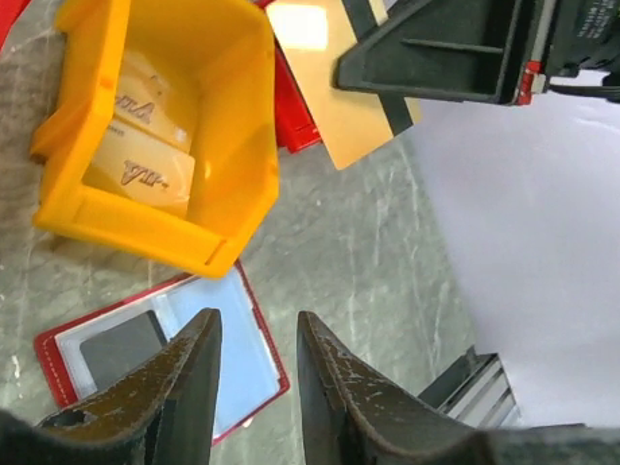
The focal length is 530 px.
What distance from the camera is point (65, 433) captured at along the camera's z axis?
62mm

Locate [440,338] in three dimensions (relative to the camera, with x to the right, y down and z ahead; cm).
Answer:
(14.7, 12.2, 61.3)

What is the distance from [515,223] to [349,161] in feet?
1.60

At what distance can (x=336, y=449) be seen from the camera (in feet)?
0.21

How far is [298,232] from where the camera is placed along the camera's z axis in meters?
0.46

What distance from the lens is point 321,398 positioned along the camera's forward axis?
8.6 cm

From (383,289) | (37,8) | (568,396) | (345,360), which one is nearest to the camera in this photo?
(345,360)

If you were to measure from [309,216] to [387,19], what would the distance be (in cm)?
24.1

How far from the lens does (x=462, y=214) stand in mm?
728

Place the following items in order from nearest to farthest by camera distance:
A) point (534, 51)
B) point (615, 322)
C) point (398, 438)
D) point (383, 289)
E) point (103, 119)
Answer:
point (398, 438), point (103, 119), point (534, 51), point (383, 289), point (615, 322)

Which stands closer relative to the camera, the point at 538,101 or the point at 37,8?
the point at 37,8

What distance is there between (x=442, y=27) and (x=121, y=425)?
0.24 m

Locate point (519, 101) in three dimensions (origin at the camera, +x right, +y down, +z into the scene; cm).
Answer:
(10.0, -6.2, 26.4)

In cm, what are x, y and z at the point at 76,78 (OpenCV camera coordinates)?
(-13.0, -8.6, 28.6)

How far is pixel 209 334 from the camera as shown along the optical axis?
0.388 ft

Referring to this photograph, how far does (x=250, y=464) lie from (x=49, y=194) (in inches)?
8.40

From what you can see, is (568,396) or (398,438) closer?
(398,438)

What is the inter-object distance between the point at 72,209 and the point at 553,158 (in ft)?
1.91

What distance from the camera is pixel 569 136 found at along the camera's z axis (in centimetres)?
64.7

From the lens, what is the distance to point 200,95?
0.38 metres

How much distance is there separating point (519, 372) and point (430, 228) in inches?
9.23

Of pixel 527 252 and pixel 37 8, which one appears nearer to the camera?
pixel 37 8

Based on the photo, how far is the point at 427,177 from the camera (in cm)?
72.3
